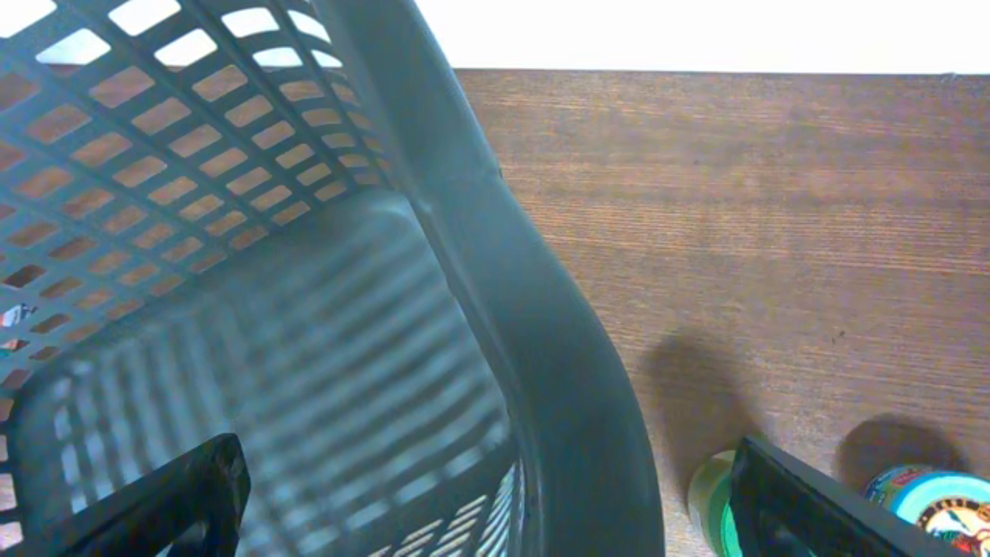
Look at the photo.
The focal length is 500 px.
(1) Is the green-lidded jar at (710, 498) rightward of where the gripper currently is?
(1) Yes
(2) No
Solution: (1)
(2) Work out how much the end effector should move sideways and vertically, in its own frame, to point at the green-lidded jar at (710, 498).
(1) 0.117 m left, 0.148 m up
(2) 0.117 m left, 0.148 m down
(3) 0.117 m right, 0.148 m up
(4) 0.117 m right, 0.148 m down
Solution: (4)
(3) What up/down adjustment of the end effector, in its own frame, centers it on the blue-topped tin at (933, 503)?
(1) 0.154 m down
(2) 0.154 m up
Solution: (1)
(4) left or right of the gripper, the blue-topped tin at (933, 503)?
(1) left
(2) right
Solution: (2)
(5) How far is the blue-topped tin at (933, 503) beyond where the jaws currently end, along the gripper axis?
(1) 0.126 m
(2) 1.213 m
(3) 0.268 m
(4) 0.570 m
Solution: (1)
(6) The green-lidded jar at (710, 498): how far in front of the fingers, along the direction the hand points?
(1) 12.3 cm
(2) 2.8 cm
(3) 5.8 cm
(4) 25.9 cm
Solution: (1)
